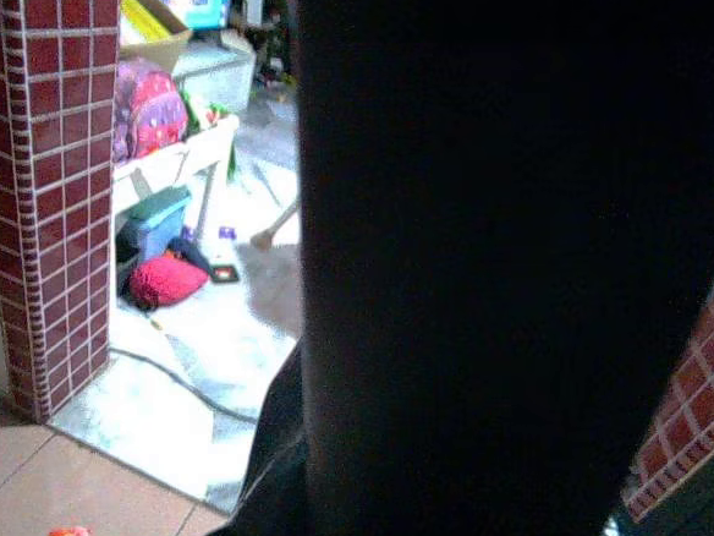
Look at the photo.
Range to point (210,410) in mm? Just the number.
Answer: 979
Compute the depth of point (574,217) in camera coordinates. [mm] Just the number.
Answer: 51
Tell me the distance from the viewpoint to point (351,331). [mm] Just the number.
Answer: 62
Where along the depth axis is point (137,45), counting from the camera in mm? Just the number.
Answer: 942
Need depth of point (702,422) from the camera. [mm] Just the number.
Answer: 568
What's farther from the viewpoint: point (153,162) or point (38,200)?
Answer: point (153,162)
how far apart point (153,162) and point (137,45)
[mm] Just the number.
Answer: 235
